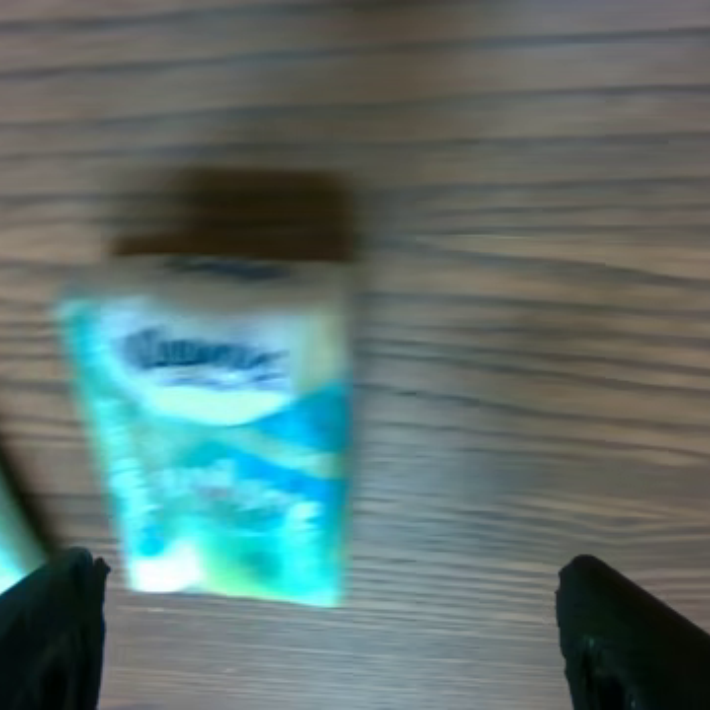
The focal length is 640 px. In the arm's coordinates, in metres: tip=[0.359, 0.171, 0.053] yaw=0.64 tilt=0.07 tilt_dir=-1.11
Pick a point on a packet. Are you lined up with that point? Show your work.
Packet: at (206, 336)
Where the gripper would land: (350, 448)
Gap right in the picture ≈ -0.025 m
Gap up in the picture ≈ 0.025 m
Picture right, in the arm's axes = (cos(yaw), sin(yaw)) = (cos(0.64), sin(0.64)) = (0.802, 0.597)
Picture up, in the arm's axes = (-sin(yaw), cos(yaw)) = (-0.597, 0.802)
Move = gap right * picture right + gap up * picture up = -0.025 * (0.802, 0.597) + 0.025 * (-0.597, 0.802) = (-0.035, 0.005) m
Goal = tip + move = (0.359, 0.171) + (-0.035, 0.005) = (0.324, 0.176) m
Distance to move = sqrt((-0.035)^2 + 0.005^2) = 0.035 m
Lined up (within 0.02 m)? 0.035 >= 0.02, so no
